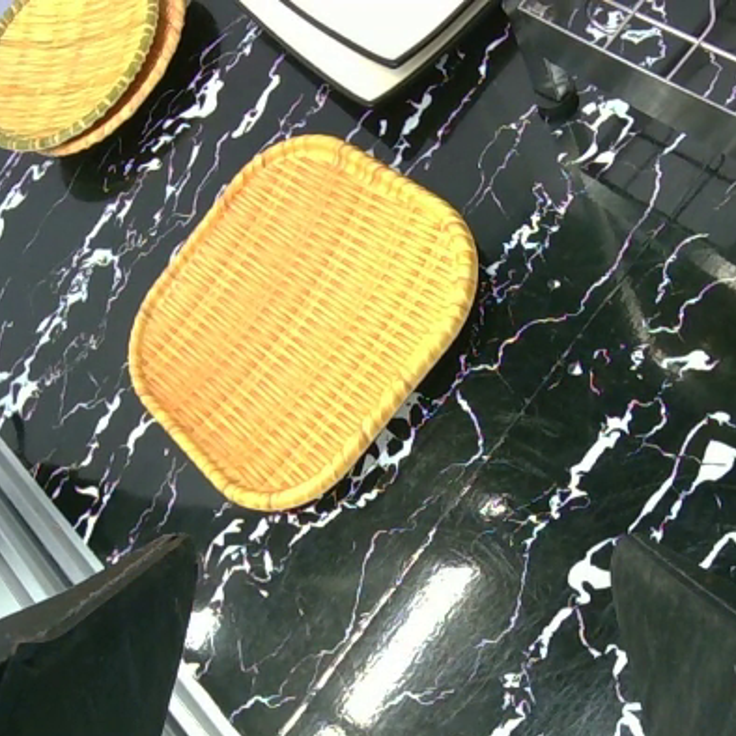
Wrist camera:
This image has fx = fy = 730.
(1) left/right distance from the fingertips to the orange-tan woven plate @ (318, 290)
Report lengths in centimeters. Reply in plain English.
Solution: Laterally, the orange-tan woven plate @ (318, 290) lies away from the gripper tips by 5.1 centimeters to the left.
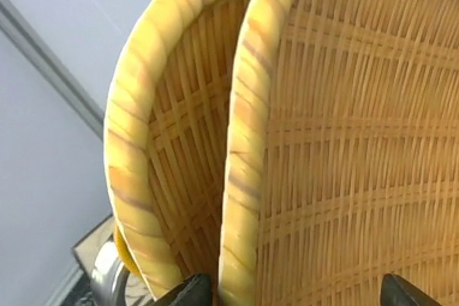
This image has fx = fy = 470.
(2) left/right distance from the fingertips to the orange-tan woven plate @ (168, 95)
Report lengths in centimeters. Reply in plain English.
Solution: Laterally, the orange-tan woven plate @ (168, 95) lies away from the gripper tips by 3.5 centimeters to the left.
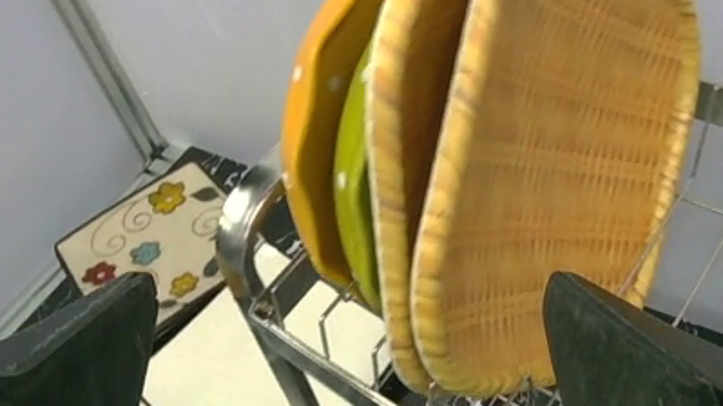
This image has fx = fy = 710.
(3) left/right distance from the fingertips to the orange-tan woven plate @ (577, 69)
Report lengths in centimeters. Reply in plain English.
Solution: Laterally, the orange-tan woven plate @ (577, 69) lies away from the gripper tips by 10.0 centimeters to the right.
